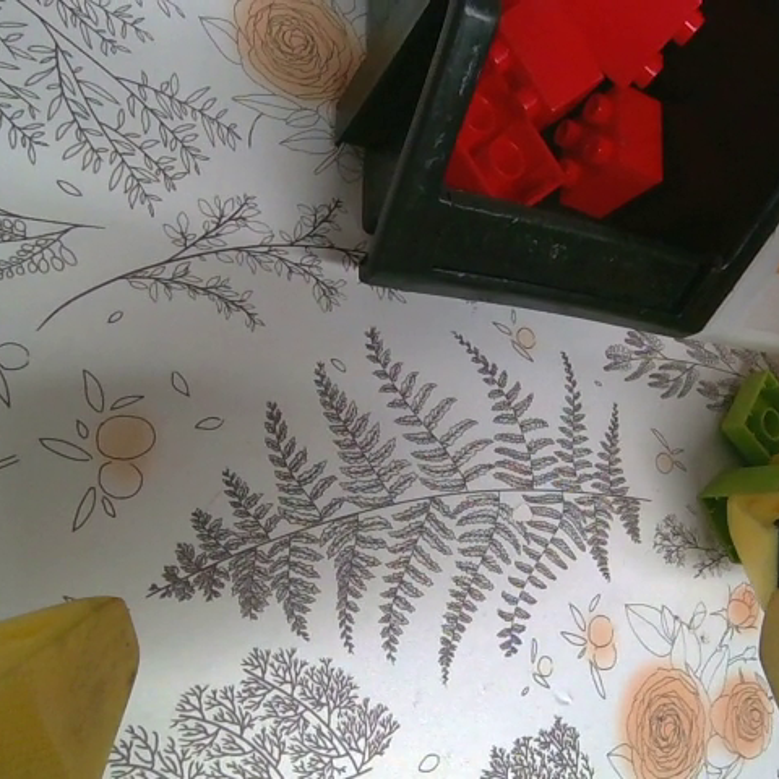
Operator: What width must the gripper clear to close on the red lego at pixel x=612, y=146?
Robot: 0.033 m
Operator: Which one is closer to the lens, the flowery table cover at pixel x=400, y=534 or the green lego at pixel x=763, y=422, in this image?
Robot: the flowery table cover
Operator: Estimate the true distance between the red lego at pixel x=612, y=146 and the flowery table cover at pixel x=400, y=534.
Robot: 0.139 m
